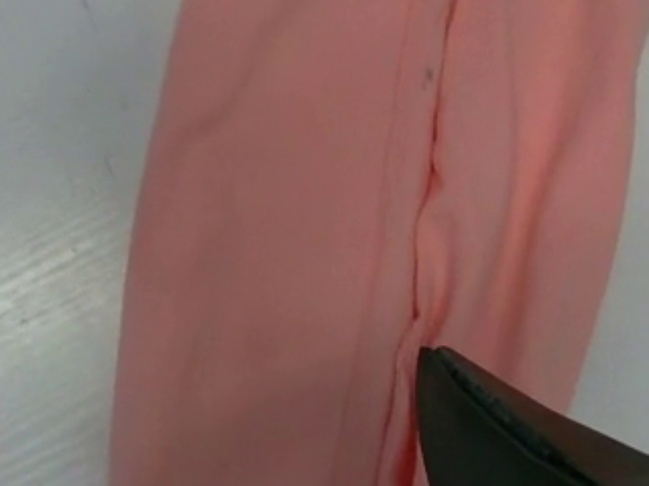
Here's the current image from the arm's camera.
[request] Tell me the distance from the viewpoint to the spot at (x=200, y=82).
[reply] I'd say 33.6 centimeters.
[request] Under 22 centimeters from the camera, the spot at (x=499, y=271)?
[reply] No.
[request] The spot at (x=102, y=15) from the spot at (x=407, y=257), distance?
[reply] 16.6 centimeters or so.
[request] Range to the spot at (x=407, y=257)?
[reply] The depth is 34.7 centimeters.
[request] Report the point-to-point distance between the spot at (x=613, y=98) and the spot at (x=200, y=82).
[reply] About 18.2 centimeters.
